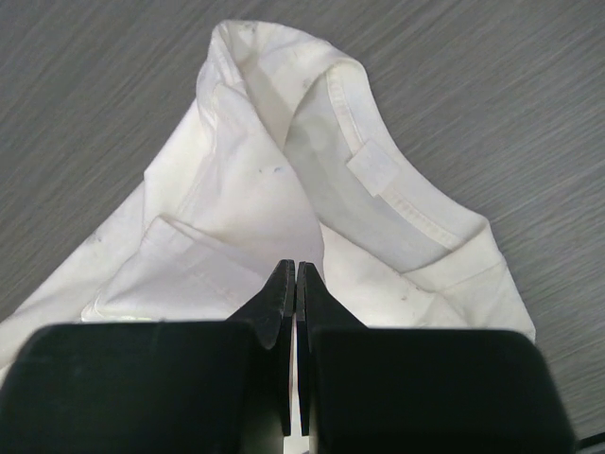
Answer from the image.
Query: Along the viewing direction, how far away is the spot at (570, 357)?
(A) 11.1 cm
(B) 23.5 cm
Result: (B)
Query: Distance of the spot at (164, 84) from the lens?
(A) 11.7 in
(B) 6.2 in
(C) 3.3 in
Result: (A)
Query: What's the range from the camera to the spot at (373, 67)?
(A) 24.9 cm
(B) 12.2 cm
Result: (A)
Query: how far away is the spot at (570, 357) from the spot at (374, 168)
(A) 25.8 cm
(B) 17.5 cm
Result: (B)
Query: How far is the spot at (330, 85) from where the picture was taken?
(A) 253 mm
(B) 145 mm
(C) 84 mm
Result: (A)
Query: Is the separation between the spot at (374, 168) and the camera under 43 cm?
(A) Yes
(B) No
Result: (A)
